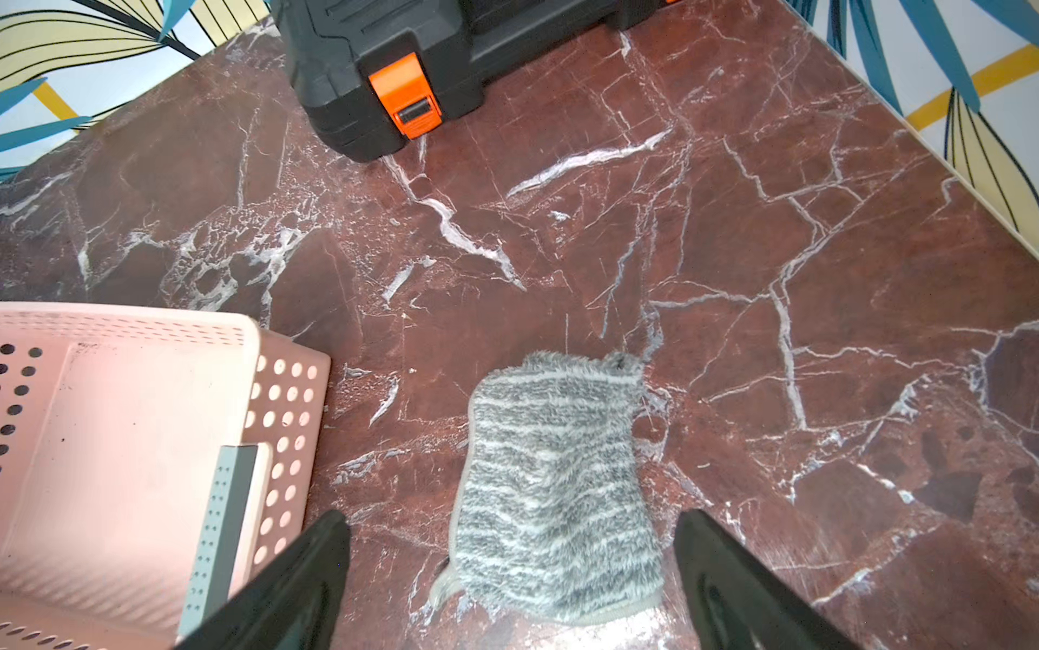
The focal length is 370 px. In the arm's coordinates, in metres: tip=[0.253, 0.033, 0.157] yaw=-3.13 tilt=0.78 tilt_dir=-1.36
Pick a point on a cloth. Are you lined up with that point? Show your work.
Cloth: pixel (553, 483)
Spot straight below the gripper: (549, 484)
Error right in the image ≈ 0.002 m
Error up in the image ≈ 0.001 m
Image right, in the arm's axes = (cos(yaw), sin(yaw)) = (cos(-3.13), sin(-3.13)) = (-1.000, -0.012)
Image up, in the arm's axes = (-sin(yaw), cos(yaw)) = (0.012, -1.000)
Move = error right · image right + error up · image up = 0.002 · (-1.000, -0.012) + 0.001 · (0.012, -1.000) = (-0.002, -0.001) m
Target = tip + move = (0.253, 0.033) + (-0.002, -0.001) = (0.251, 0.032) m
Length of the move = √((-0.002)² + (-0.001)²) = 0.002 m
Lined up (within 0.02 m)? 0.002 < 0.02, so yes
